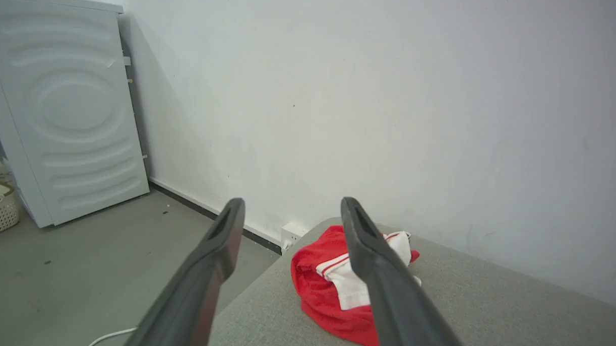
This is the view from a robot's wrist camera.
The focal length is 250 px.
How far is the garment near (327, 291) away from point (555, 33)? Around 57 cm
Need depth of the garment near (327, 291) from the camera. Around 33 cm
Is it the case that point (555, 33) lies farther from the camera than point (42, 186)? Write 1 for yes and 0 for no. 0
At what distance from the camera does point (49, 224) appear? Around 101 cm
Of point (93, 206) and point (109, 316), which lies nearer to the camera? Point (109, 316)
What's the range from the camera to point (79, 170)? Around 106 cm
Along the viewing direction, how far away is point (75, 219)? Around 112 cm
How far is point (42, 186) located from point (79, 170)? Around 14 cm
